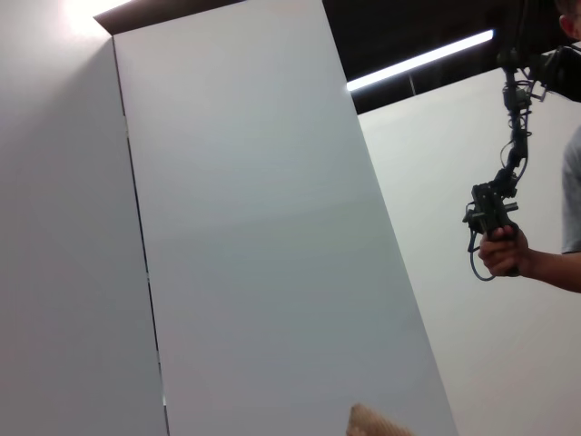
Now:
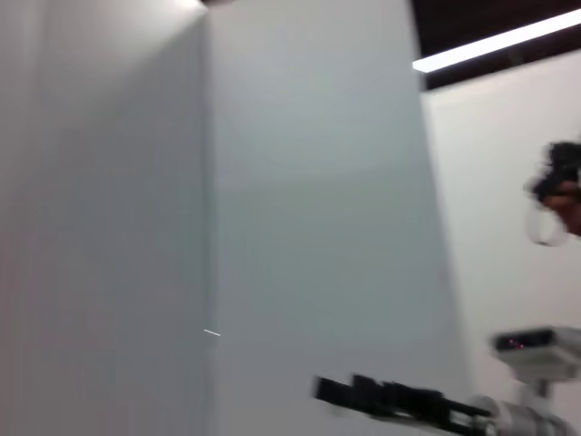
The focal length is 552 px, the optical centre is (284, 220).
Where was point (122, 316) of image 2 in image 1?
[14, 409]
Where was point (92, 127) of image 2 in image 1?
out of view
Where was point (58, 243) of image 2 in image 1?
out of view
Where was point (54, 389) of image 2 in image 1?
out of view
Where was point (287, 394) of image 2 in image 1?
out of view
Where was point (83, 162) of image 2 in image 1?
out of view
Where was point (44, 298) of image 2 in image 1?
out of view
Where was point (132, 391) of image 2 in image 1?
out of view
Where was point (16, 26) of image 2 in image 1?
out of view
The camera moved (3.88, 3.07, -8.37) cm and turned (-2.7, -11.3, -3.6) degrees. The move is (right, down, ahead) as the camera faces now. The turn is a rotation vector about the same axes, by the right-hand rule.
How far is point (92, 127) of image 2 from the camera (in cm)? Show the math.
Match in image 1: out of view, so can't triangulate
Estimated depth ≈ 75.0 cm
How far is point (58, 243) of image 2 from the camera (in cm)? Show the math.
Match in image 1: out of view, so can't triangulate
Estimated depth ≈ 65.7 cm
